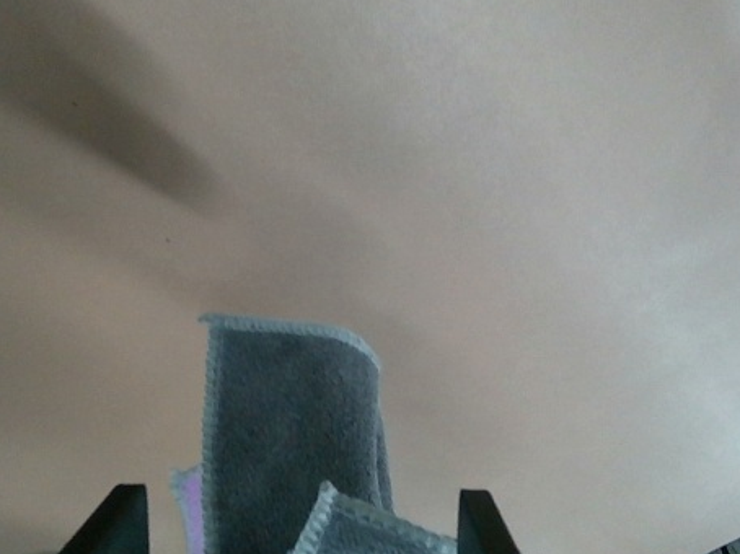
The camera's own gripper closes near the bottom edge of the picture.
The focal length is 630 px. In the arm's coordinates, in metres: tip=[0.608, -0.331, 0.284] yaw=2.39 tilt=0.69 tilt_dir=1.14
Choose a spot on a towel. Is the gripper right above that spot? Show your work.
Towel: at (292, 409)
Where the gripper would land: (200, 86)
Error right in the picture ≈ 0.009 m
Error up in the picture ≈ -0.037 m
Picture right, in the arm's axes = (cos(yaw), sin(yaw)) = (cos(2.39), sin(2.39)) = (-0.731, 0.683)
Picture up, in the arm's axes = (-sin(yaw), cos(yaw)) = (-0.683, -0.731)
Move = error right × picture right + error up × picture up = 0.009 × (-0.731, 0.683) + (-0.037) × (-0.683, -0.731) = (0.019, 0.033) m
Target = tip + move = (0.608, -0.331) + (0.019, 0.033) = (0.627, -0.298) m
Length of the move = √(0.019² + 0.033²) = 0.038 m
Lined up (within 0.02 m)? 0.038 ≥ 0.02, so no
